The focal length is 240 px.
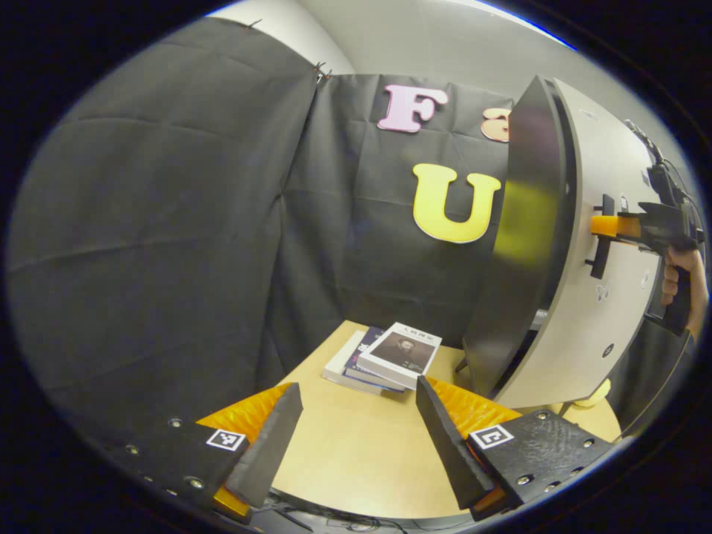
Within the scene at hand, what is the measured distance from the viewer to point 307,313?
1.076m

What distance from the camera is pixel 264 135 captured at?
0.792 metres

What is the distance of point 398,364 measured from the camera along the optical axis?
0.572 metres

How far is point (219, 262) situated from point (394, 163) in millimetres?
842

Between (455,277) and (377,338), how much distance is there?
1.439 ft

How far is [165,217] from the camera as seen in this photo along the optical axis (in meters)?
0.545

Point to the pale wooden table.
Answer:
[357, 452]

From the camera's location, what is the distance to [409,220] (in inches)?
37.18

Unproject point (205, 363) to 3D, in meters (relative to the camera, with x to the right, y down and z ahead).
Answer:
(-0.601, 0.430, 0.731)

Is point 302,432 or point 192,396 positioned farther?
point 192,396

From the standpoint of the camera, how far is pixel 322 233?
1.017 metres

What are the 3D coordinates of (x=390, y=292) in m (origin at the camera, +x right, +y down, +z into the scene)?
(0.147, 0.124, 0.998)

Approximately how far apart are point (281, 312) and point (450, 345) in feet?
2.670

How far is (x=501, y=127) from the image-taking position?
76.4 cm

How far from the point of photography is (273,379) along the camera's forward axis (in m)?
1.103

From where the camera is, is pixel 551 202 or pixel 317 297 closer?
pixel 551 202

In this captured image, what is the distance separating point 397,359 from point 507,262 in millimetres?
418

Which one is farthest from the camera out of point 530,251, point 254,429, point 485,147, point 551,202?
point 485,147
